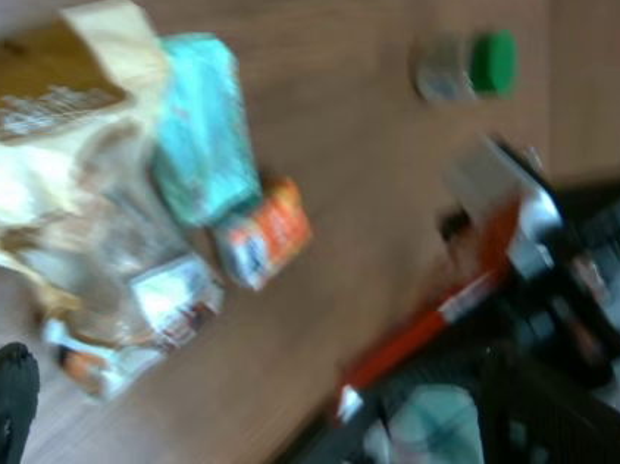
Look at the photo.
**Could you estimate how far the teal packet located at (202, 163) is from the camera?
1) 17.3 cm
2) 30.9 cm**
2

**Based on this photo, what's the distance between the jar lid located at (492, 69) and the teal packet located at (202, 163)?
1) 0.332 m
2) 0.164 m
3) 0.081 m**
1

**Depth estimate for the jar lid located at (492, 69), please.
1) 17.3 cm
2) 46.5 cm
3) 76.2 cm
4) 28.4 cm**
2

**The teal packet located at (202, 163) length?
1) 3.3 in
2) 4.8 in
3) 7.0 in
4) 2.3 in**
2

